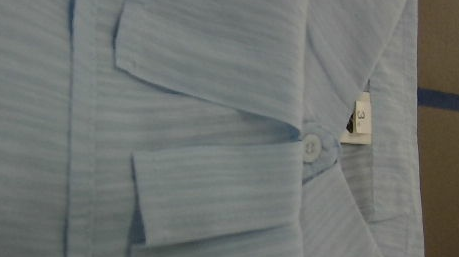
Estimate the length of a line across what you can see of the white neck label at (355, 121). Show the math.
Physical size ≈ 2.1 cm
Endpoints: (355, 100), (355, 144)
Apparent size = 144 - 100 = 44 px
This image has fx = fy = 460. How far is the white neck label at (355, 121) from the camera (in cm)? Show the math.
Depth = focal length * physical size / apparent size = 460 * 2.1 / 44 = 22.0 cm
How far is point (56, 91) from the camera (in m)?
0.142
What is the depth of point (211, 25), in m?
0.177
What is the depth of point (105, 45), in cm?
15.4
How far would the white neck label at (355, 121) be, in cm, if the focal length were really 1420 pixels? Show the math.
Depth = focal length * physical size / apparent size = 1420 * 2.1 / 44 = 67.8 cm
